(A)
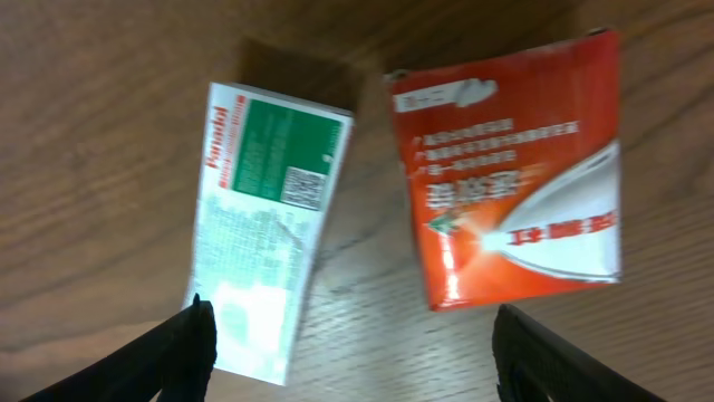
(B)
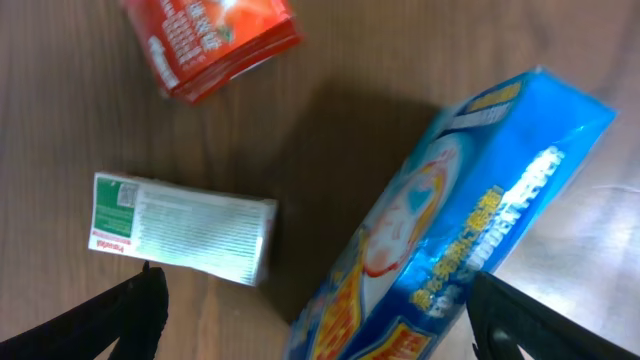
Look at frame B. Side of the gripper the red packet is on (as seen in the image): left
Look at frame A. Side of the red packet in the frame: right.
